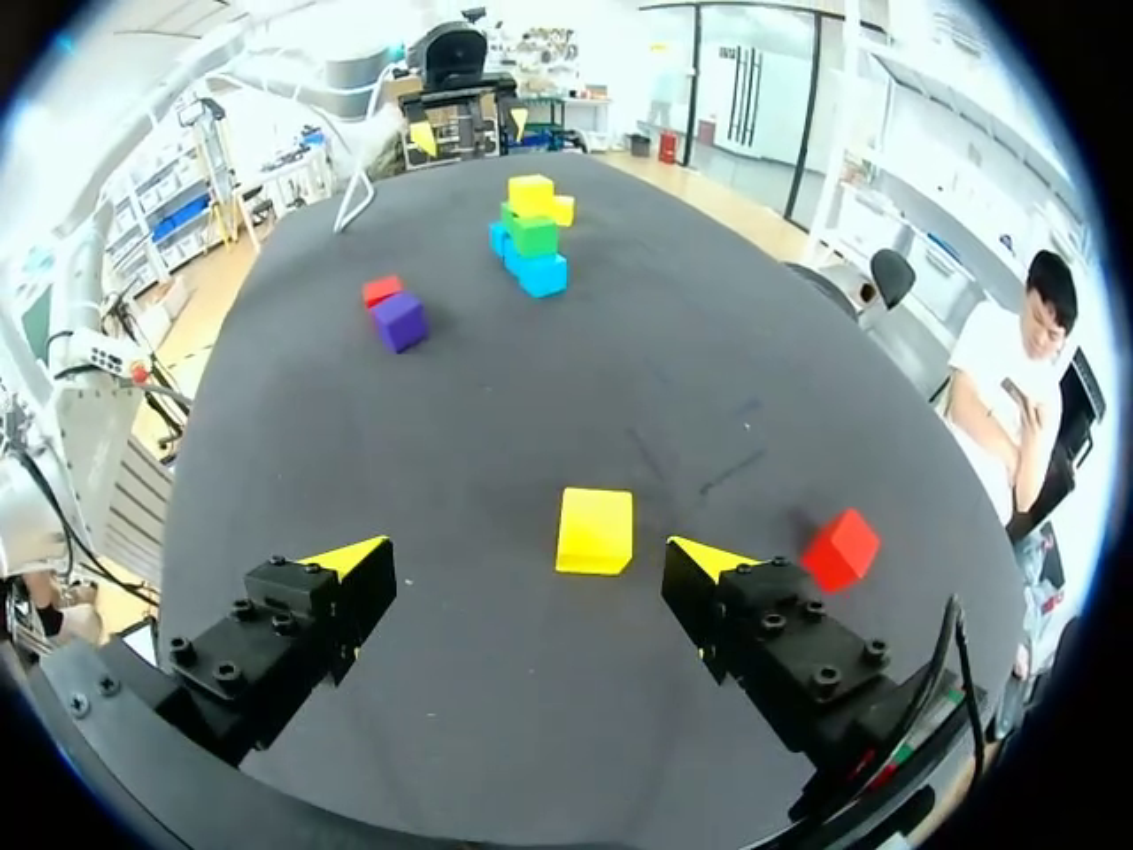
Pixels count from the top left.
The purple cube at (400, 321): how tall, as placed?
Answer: 3.0 cm
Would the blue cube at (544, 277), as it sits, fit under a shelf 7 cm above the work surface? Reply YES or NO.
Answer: YES
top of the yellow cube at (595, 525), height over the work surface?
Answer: 3.2 cm
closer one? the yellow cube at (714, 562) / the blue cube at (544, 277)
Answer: the yellow cube
